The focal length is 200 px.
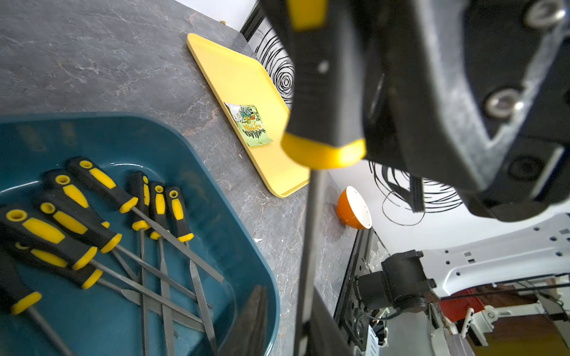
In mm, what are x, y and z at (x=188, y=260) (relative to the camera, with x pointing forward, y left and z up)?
(225, 107, -85)

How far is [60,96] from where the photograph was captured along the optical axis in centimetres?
21.2

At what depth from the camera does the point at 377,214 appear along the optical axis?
2.258 feet

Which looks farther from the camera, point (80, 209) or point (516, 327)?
point (516, 327)

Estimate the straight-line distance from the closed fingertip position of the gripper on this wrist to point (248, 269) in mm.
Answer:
144

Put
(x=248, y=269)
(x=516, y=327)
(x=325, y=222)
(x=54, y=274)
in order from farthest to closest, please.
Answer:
(x=516, y=327)
(x=325, y=222)
(x=248, y=269)
(x=54, y=274)

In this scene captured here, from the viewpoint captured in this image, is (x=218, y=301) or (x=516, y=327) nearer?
(x=218, y=301)

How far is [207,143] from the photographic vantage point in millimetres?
331

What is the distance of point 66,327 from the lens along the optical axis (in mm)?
144

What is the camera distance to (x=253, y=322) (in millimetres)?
69

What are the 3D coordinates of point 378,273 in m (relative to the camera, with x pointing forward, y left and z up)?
(0.404, -0.194, -0.178)

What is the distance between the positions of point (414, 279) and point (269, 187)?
11.52 inches

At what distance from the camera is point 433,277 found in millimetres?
325

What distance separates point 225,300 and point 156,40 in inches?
16.41

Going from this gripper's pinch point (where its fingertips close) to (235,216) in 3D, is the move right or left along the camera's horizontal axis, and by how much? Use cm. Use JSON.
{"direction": "left", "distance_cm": 5.2}

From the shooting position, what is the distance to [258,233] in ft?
1.05

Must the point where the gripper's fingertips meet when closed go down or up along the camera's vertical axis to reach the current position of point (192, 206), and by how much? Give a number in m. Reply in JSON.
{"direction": "up", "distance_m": 0.021}

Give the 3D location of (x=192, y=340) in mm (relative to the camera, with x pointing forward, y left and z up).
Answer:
(195, 88, -147)

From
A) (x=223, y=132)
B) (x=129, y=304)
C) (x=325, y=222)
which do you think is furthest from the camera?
(x=325, y=222)

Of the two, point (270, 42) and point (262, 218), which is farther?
point (270, 42)

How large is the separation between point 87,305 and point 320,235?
1.230 ft

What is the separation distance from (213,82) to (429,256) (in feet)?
1.63

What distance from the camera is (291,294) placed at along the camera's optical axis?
1.025 ft

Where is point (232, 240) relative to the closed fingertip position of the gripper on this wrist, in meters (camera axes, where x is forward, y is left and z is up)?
(0.130, 0.057, -0.013)

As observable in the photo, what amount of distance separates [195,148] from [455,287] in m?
0.46

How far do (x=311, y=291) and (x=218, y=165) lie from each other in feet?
0.95

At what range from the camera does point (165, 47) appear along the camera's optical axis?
0.37 m
